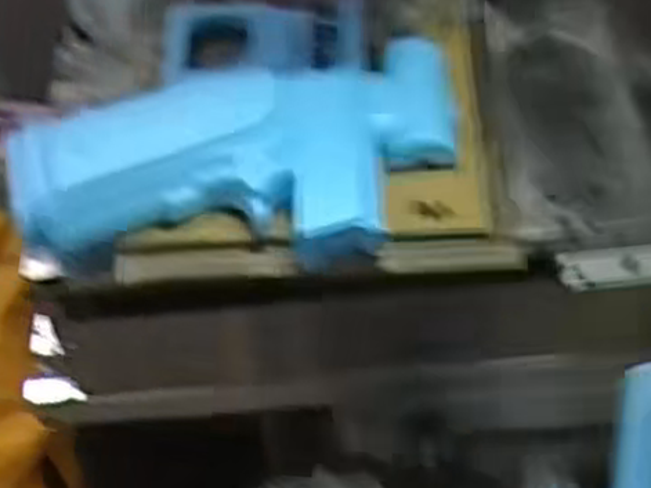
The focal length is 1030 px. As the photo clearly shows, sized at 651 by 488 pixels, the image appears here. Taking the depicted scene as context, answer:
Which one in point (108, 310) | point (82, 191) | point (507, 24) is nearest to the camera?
point (82, 191)

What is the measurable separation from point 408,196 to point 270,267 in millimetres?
45

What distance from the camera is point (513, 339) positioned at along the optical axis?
14.24 inches

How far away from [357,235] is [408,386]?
4.20 inches

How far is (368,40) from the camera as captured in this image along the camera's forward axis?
1.082 feet

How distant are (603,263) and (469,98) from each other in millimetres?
64

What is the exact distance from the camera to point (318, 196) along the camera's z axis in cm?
27.9

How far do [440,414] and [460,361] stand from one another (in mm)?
20

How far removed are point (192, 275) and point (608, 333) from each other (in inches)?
5.85

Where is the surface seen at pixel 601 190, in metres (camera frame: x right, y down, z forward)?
(0.082, -0.016, 0.312)

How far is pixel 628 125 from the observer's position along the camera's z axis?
1.075ft

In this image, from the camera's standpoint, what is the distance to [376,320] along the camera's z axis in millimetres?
364

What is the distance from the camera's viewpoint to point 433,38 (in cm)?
33.6

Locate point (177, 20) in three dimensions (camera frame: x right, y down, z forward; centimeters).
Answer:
(-4.9, -7.4, 33.9)

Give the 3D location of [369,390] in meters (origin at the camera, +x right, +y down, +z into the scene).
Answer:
(0.016, 0.053, 0.372)

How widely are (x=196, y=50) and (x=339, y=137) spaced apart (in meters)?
0.068

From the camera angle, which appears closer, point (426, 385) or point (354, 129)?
point (354, 129)

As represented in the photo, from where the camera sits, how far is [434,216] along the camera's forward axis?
0.294 metres

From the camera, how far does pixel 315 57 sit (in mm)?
321

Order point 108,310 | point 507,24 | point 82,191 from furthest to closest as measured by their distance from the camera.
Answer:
1. point 507,24
2. point 108,310
3. point 82,191

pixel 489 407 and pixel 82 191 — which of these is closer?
pixel 82 191

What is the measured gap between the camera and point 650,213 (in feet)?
1.006

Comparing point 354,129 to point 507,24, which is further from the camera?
point 507,24
